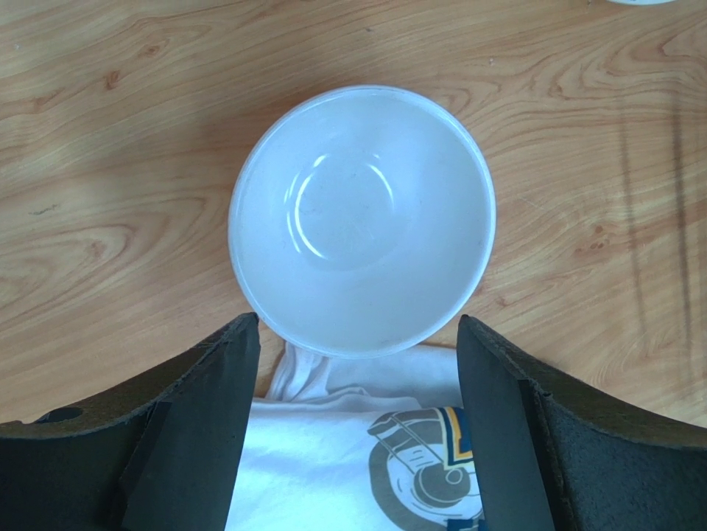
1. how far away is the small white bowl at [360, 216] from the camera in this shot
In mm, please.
243 millimeters
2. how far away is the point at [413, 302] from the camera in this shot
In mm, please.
231 millimeters
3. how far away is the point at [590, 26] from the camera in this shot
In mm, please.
262 millimeters
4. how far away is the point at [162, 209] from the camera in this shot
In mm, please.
233 millimeters
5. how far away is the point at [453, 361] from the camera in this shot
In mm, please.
290 millimeters
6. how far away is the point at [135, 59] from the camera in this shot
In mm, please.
213 millimeters
